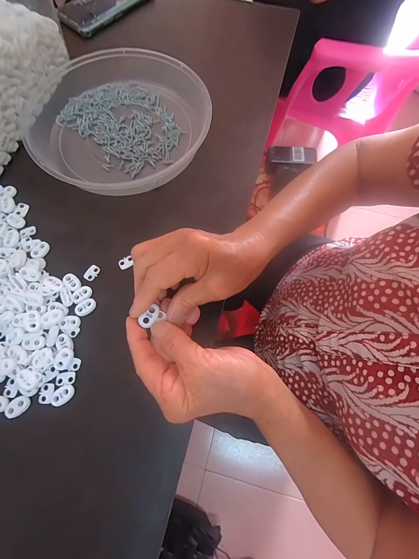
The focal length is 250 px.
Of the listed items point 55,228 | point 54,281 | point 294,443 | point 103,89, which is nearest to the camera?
point 294,443

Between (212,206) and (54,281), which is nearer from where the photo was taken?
(54,281)

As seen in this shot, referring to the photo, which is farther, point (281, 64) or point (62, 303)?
point (281, 64)

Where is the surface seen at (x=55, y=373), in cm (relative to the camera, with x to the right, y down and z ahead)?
(-15.7, 9.6, 25.4)

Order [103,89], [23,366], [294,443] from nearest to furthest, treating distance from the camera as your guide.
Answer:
[294,443] → [23,366] → [103,89]

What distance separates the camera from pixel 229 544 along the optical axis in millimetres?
814

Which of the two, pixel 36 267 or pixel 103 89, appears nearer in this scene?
pixel 36 267

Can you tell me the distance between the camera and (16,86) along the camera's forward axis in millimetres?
318

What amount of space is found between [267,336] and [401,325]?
0.20 m

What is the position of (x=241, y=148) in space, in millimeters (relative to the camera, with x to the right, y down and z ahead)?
(45, -183, 347)

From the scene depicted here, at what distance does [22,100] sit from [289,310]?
1.496ft

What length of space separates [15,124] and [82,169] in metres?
0.10

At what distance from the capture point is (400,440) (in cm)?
18.2

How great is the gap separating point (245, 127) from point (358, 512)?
0.45 metres

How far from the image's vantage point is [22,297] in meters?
0.27

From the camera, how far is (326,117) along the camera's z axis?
828 millimetres

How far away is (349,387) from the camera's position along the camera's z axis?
0.754 ft

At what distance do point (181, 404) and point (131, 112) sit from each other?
1.286 ft

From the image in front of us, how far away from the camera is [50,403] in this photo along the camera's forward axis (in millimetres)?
242

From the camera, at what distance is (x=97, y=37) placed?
431 mm

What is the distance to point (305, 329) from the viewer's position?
0.998 ft

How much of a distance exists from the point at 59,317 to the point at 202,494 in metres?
0.93

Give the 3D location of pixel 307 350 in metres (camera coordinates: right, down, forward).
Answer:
(0.117, 0.084, 0.297)
